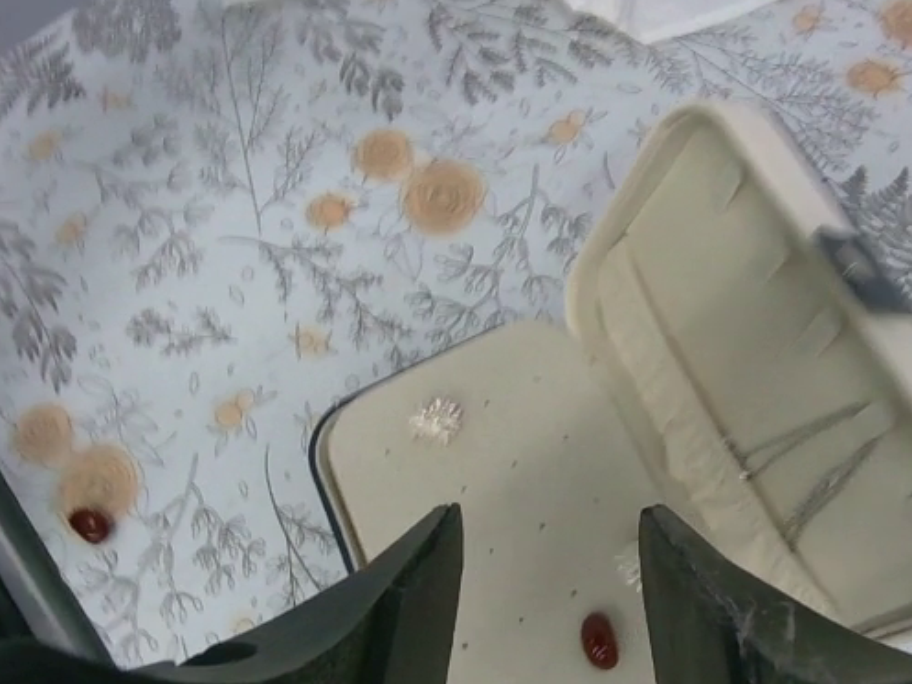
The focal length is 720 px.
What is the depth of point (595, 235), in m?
0.251
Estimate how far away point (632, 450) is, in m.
0.258
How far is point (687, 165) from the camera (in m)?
0.218
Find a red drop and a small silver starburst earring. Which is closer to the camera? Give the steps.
Red drop: pixel (599, 642), depth ≈ 23.5 cm
Small silver starburst earring: pixel (435, 424), depth ≈ 26.5 cm
Depths: 23.5 < 26.5
Closer to the camera: red drop
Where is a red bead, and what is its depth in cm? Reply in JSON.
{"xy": [90, 523], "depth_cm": 30.0}
